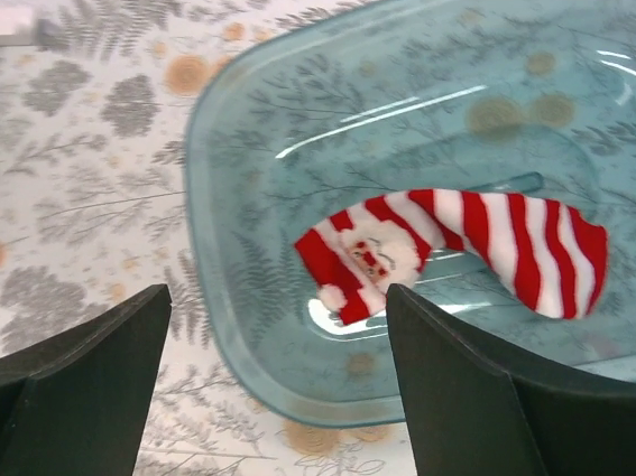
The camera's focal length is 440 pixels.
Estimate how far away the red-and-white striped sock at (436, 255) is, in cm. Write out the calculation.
Physical size ≈ 20.1 cm
Edges: (302, 259), (607, 251)
Apparent size = √((607 - 302)² + (259 - 251)²) = 305 px
Depth = focal length × physical size / apparent size = 440 × 20.1 / 305 = 29.0 cm
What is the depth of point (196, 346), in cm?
35.2
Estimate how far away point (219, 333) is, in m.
0.265
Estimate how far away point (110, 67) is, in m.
0.418
